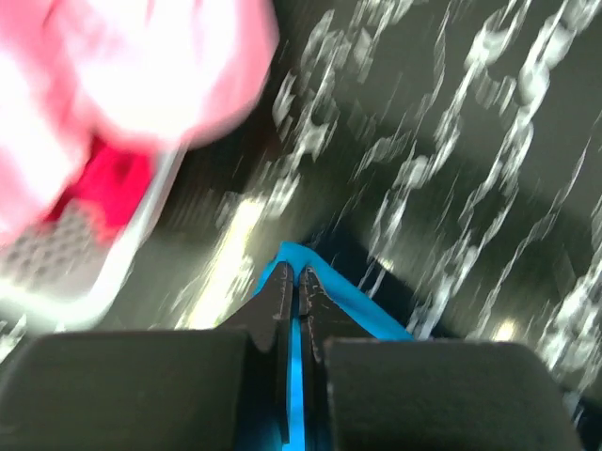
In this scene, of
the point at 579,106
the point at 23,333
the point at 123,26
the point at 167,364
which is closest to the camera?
the point at 167,364

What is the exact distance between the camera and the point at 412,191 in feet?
0.934

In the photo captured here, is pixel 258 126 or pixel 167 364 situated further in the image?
pixel 258 126

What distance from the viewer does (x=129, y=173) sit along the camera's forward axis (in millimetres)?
183

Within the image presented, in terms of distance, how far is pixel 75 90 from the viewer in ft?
0.599

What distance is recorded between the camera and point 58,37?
173mm

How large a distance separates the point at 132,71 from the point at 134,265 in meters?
0.183

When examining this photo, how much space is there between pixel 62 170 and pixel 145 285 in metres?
0.144

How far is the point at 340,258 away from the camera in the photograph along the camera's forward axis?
296 mm

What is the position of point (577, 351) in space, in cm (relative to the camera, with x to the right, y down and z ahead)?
(2.5, 1.1, 3.3)

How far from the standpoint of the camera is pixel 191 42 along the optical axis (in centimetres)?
17.3

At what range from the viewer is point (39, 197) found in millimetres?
197

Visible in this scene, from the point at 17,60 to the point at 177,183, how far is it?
0.474 feet

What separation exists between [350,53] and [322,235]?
0.141 m

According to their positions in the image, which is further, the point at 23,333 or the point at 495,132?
the point at 23,333

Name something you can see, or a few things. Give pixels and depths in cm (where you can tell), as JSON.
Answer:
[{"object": "pink t-shirt", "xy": [122, 66], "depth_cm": 18.0}, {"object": "marbled table", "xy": [470, 178], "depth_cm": 27.9}, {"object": "turquoise t-shirt", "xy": [350, 303]}, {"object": "basket", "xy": [88, 268], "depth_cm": 21.7}]

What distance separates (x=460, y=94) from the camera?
0.894ft

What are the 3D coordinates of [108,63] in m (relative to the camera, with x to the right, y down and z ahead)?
(-0.096, -0.083, 0.181)
